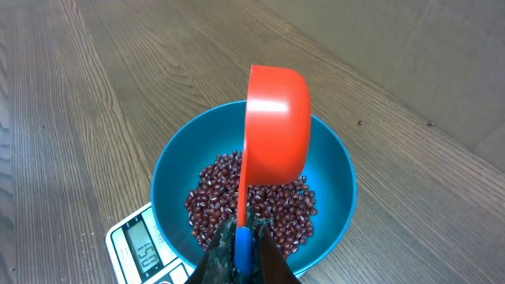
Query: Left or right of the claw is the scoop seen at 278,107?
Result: right
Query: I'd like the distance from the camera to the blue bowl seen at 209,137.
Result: 272 millimeters
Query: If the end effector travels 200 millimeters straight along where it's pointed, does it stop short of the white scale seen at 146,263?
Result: no
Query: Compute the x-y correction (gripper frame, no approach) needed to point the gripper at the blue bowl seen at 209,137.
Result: left: 45 millimeters, down: 39 millimeters
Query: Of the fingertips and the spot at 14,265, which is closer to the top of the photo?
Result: the fingertips
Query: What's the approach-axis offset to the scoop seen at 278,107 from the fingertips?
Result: 26 millimeters
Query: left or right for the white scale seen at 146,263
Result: left
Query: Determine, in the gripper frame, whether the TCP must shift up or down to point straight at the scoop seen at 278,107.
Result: up
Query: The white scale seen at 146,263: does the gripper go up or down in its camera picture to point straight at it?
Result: down
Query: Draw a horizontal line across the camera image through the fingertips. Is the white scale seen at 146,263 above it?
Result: no
